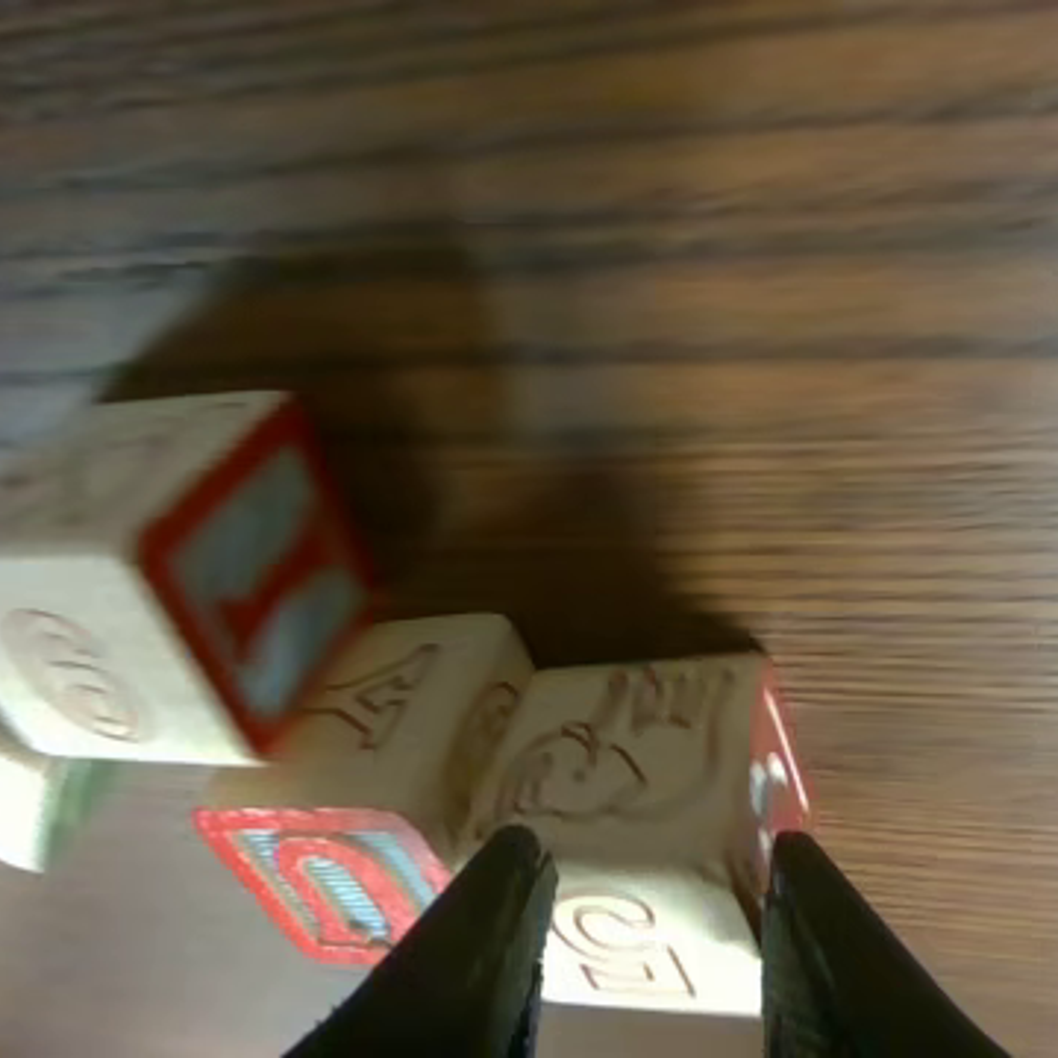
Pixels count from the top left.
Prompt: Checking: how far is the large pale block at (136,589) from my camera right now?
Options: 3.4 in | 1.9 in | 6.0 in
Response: 3.4 in

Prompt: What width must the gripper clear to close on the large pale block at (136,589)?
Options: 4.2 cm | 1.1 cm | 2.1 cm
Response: 4.2 cm

